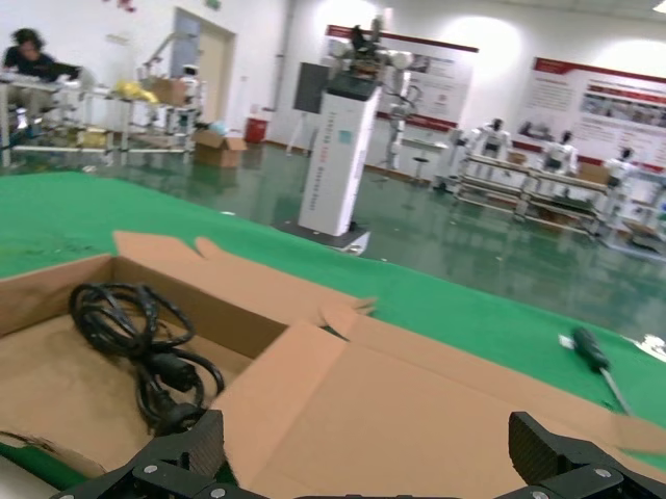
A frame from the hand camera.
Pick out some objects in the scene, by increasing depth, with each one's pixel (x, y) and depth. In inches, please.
- open cardboard box: [324, 396], 11.9 in
- brown cardboard box: [61, 397], 12.2 in
- black power cable: [122, 320], 14.0 in
- black screwdriver: [586, 344], 22.3 in
- white humanoid robot: [362, 70], 99.8 in
- brown cardboard box: [170, 92], 184.3 in
- brown cardboard box: [212, 149], 207.0 in
- white humanoid robot: [195, 98], 208.2 in
- white humanoid robot: [619, 169], 223.9 in
- red and white poster: [606, 111], 227.9 in
- brown cardboard box: [587, 172], 230.8 in
- white humanoid robot: [561, 157], 232.8 in
- brown cardboard box: [514, 157], 237.2 in
- white humanoid robot: [490, 140], 237.7 in
- red and white poster: [443, 72], 247.8 in
- black display board: [313, 79], 249.9 in
- red bin: [256, 130], 274.1 in

